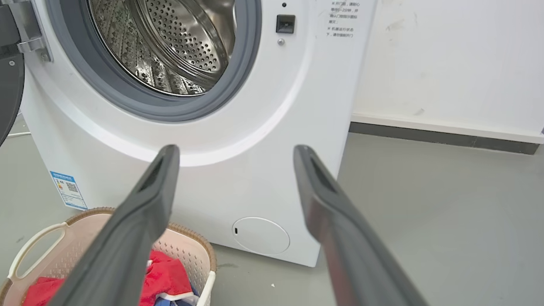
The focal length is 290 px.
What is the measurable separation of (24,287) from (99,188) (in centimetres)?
22.7

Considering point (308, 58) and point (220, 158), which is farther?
point (220, 158)

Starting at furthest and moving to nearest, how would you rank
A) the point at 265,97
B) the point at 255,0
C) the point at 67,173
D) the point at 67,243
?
1. the point at 67,173
2. the point at 67,243
3. the point at 265,97
4. the point at 255,0

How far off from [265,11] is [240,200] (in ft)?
1.04

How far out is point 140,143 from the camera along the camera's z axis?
1.677ft

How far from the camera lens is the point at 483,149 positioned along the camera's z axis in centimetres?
102.7

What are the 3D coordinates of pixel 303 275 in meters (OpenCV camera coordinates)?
(0.063, 0.249, 0.619)

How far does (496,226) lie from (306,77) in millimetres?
681

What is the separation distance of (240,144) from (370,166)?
579 mm

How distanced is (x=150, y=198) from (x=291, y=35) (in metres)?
0.33

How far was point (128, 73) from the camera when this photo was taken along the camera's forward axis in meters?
0.52

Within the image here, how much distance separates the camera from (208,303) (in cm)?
42.5

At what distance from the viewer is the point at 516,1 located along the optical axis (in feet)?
2.55

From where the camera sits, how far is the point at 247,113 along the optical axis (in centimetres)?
43.8

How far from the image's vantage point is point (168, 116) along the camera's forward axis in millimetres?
467

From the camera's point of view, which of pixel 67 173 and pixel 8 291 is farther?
pixel 67 173

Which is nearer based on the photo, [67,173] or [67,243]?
[67,243]

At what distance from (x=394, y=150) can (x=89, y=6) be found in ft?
3.06

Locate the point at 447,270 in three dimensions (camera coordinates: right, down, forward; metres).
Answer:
(0.360, 0.242, 0.653)

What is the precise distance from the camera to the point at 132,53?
1.891ft

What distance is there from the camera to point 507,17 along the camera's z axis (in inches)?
31.60

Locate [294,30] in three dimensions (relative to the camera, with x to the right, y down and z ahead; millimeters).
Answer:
(28, -152, 358)

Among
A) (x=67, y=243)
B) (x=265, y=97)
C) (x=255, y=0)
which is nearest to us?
(x=255, y=0)
